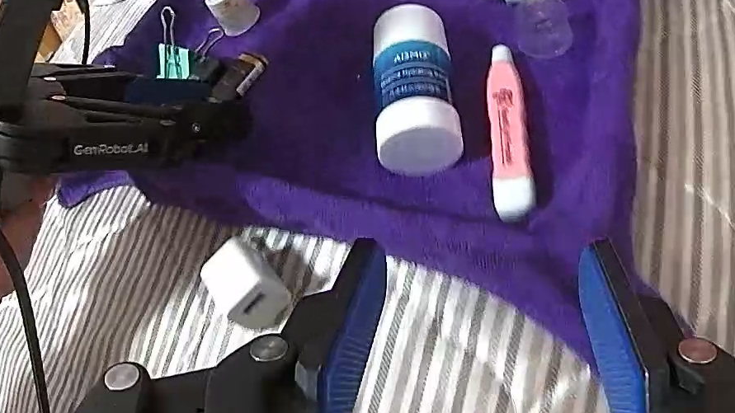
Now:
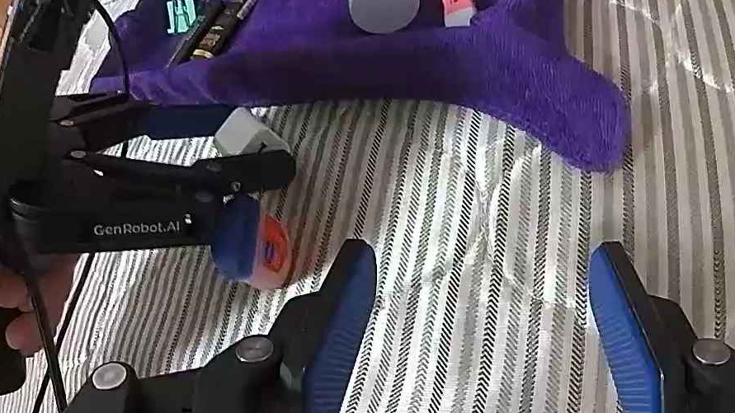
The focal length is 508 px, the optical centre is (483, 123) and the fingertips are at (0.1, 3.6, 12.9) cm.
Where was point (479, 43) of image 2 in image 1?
[537, 256]
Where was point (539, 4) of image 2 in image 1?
[613, 212]
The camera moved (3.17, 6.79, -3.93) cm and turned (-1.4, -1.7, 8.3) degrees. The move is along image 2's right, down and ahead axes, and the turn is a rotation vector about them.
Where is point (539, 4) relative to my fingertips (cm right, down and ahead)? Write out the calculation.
In image 1: (613, 212)
Lens distortion: small
Without the rotation = (613, 212) rotated by (1.4, 1.7, -8.3) degrees = (639, 179)
Disparity in y = 179 - 4 = 175 px
Pixels from centre = 179 - 123 = 56 px
Depth = (focal length × move down - pixels from centre × move ahead) / disparity = (508 × 6.79 - 56 × (-3.93)) / 175 = (3449.32 - (-220.08)) / 175 = 3669.4 / 175 = 21.0 cm
Right of the camera = (x - centre x) × depth / focal length = (539 - 483) × 21.0 / 508 = 2.3 cm
Down from the camera = (y - centre y) × depth / focal length = (4 - 123) × 21.0 / 508 = -4.9 cm
Offset = (right, down, depth) - fingertips = (2.3, -4.9, 21.0) - (0.1, 3.6, 12.9) = (2.2, -8.5, 8.1) cm
Between the fingers? no
